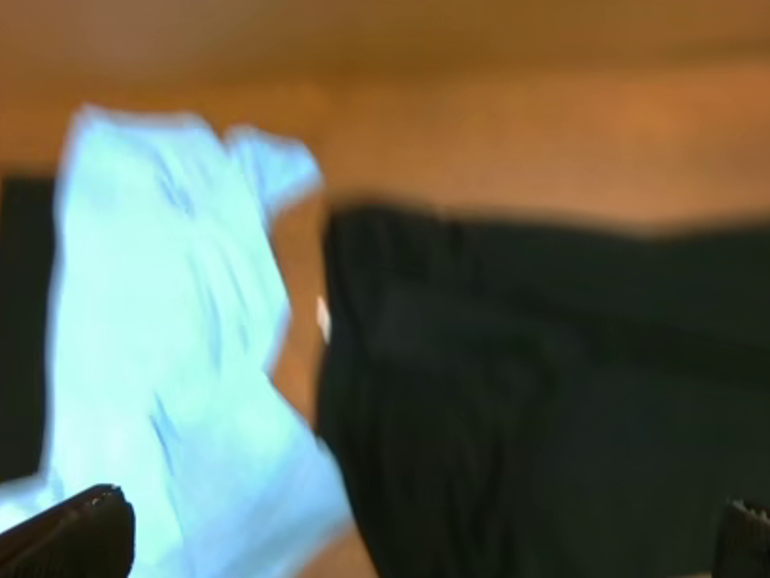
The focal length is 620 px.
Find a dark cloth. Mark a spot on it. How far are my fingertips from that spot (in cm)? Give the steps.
Where the fingertips would meet: pixel (420, 521), depth ≈ 9.5 cm
Dark cloth: pixel (12, 380), depth ≈ 51.3 cm
Forward = object depth − fingertip depth = 51.3 − 9.5 = 41.8 cm
Right of the fingertips ≈ -34.9 cm
Down from the fingertips ≈ 3.1 cm
Straight-line distance = √(forward² + right² + down²) = √(41.8² + (-34.9)² + 3.1²) = 54.5 cm
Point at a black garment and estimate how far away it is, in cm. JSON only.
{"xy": [585, 384], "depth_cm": 50.9}
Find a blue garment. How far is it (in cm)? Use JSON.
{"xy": [174, 425], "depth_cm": 48.9}
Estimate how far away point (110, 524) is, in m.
0.090
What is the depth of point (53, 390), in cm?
50.5
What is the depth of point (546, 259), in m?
0.540
